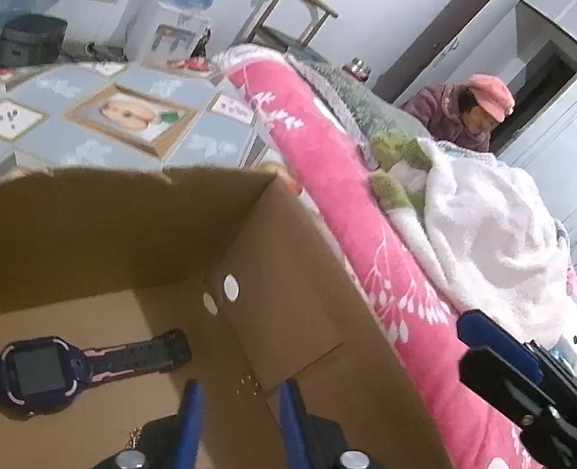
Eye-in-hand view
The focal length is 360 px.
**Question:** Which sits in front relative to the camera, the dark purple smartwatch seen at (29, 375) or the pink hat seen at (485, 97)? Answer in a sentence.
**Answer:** Of the pink hat seen at (485, 97) and the dark purple smartwatch seen at (29, 375), the one nearer the lens is the dark purple smartwatch.

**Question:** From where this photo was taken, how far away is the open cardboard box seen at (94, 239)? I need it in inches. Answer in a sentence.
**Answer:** The estimated depth of the open cardboard box seen at (94, 239) from the camera is 6.8 inches.

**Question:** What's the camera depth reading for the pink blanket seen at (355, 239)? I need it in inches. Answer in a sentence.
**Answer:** The distance between the lens and the pink blanket seen at (355, 239) is 17.1 inches.

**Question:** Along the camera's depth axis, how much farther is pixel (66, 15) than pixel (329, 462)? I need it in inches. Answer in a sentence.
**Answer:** The additional distance from the camera to pixel (66, 15), beyond pixel (329, 462), is 46.6 inches.

